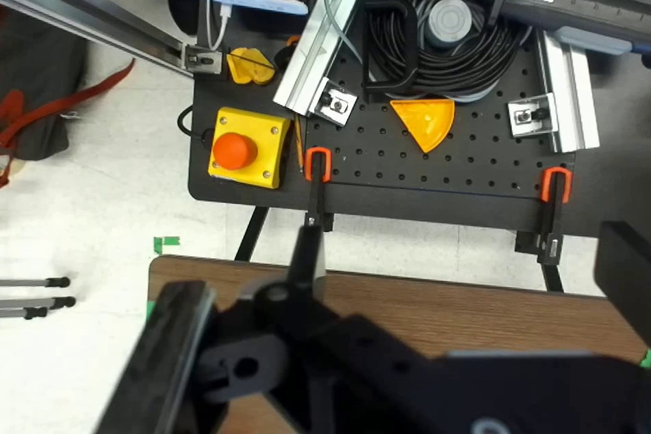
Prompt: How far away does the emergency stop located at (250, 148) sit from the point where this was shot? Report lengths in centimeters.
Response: 57.1 cm

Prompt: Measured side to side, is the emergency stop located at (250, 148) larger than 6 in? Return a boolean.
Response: false

